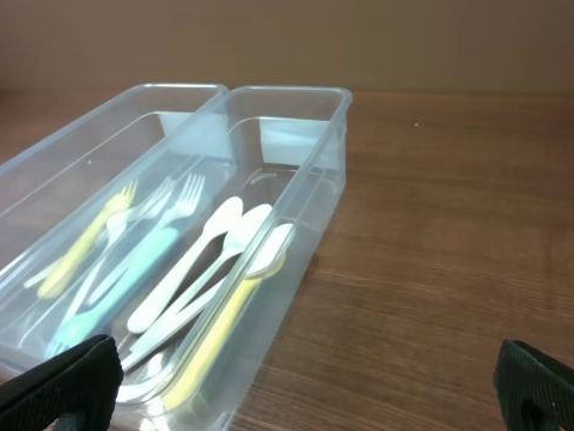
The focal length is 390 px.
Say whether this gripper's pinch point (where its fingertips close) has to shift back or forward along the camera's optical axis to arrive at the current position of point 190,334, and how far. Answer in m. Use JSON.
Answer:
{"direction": "forward", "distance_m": 0.094}

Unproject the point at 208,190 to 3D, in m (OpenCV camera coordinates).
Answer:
(-0.085, -0.027, 0.433)

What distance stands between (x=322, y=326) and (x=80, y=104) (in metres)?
0.666

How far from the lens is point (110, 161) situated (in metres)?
0.442

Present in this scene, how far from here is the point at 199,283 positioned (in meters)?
0.331

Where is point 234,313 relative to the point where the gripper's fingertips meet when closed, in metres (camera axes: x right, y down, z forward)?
(-0.032, 0.017, 0.114)

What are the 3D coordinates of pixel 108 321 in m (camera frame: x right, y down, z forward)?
(-0.142, 0.084, 0.316)

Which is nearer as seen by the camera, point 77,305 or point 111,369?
point 111,369

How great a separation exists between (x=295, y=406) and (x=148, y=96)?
37.2 cm

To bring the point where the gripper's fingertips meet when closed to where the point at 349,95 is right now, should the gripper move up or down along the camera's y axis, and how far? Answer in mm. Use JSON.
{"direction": "up", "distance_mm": 146}

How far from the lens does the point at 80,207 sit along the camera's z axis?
1.364ft

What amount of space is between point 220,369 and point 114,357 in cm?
11.8

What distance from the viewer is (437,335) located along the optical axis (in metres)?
0.262

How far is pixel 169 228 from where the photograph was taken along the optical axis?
1.294 ft

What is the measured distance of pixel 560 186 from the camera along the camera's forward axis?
362mm

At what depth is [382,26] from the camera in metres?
0.529

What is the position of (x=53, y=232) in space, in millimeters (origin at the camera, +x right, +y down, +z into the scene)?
(-232, 17, 396)

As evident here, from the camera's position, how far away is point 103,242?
1.287 ft

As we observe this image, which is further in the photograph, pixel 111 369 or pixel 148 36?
pixel 148 36

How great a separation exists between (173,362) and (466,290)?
21.7cm

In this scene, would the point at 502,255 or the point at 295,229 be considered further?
the point at 502,255

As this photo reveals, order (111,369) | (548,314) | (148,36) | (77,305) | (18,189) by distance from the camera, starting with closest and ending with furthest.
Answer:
1. (111,369)
2. (548,314)
3. (77,305)
4. (18,189)
5. (148,36)

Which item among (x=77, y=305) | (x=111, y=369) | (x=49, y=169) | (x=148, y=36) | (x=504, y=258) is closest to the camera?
(x=111, y=369)

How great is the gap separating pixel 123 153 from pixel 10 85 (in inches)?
25.08

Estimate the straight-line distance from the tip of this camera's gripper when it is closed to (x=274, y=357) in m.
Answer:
0.186

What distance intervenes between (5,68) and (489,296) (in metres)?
1.014

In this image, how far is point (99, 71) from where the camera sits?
2.504 feet
